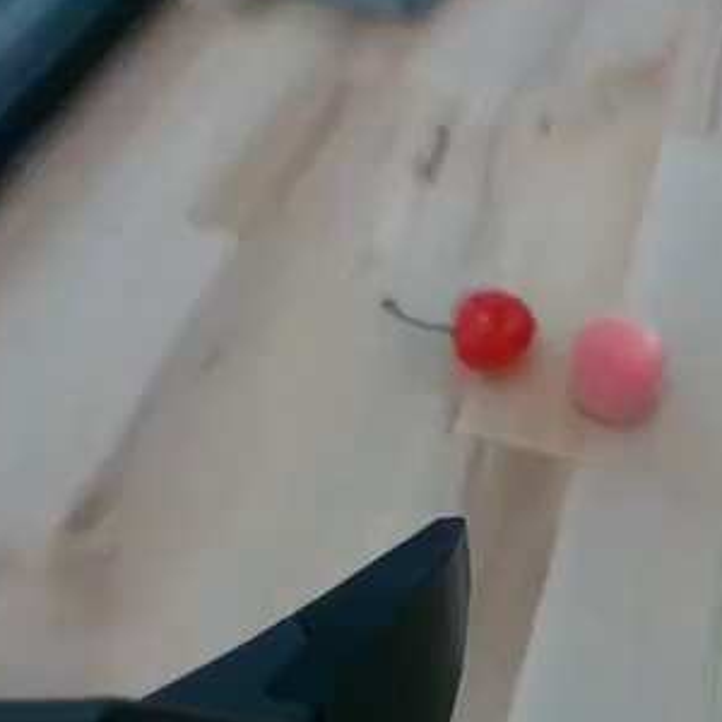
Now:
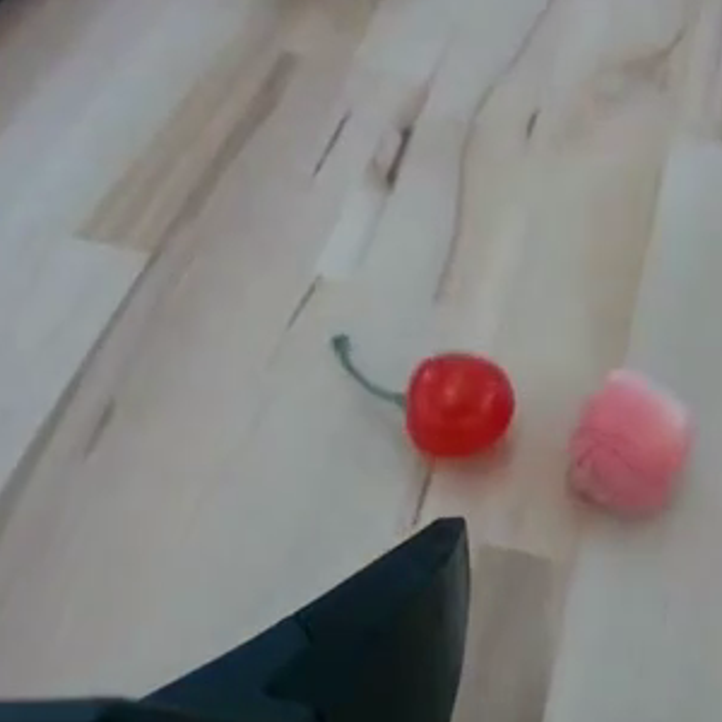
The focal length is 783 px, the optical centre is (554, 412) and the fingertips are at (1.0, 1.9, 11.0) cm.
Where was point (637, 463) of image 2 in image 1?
[625, 385]
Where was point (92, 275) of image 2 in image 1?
[196, 251]
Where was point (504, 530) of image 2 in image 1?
[521, 431]
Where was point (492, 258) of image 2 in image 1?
[513, 230]
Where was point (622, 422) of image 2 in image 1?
[612, 355]
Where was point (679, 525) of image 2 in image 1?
[660, 427]
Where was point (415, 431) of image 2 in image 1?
[457, 350]
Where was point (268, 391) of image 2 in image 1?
[335, 333]
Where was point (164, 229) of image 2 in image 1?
[250, 215]
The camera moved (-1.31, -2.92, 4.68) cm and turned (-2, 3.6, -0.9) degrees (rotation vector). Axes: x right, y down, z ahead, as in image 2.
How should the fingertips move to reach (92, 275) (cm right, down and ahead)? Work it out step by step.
Match in image 1: (196, 251)
Lens distortion: small
With the camera's turn undone = (196, 251) rotated by (2, -3.6, 0.9) degrees = (134, 210)
Shift in y = 210 − 275 = -65 px
Pixels from centre = 210 − 412 = -202 px
Depth = (focal length × move down − pixels from centre × move ahead) / shift = (783 × (-2.92) − (-202) × 4.68) / (-65) = (-2286.36 − (-945.36)) / (-65) = -1341 / (-65) = 20.6 cm
Right of the camera = (x − centre x) × depth / focal length = (92 − 554) × 20.6 / 783 = -12.2 cm
Down from the camera = (y − centre y) × depth / focal length = (275 − 412) × 20.6 / 783 = -3.6 cm
From the fingertips = (right, down, depth) − fingertips = (-12.2, -3.6, 20.6) − (1.0, 1.9, 11.0) = (-13.2, -5.5, 9.6) cm
If I closed now, would that point be between the fingertips? no
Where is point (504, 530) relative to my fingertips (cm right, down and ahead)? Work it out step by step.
Match in image 1: (521, 431)
Lens distortion: small
With the camera's turn undone = (521, 431) rotated by (2, -3.6, 0.9) degrees = (471, 403)
Shift in y = 403 − 530 = -127 px
Pixels from centre = 403 − 412 = -9 px
Depth = (focal length × move down − pixels from centre × move ahead) / shift = (783 × (-2.92) − (-9) × 4.68) / (-127) = (-2286.36 − (-42.12)) / (-127) = -2244.24 / (-127) = 17.7 cm
Right of the camera = (x − centre x) × depth / focal length = (504 − 554) × 17.7 / 783 = -1.1 cm
Down from the camera = (y − centre y) × depth / focal length = (530 − 412) × 17.7 / 783 = 2.7 cm
From the fingertips = (right, down, depth) − fingertips = (-1.1, 2.7, 17.7) − (1.0, 1.9, 11.0) = (-2.1, 0.8, 6.7) cm
If I closed now, would that point be between the fingertips? no
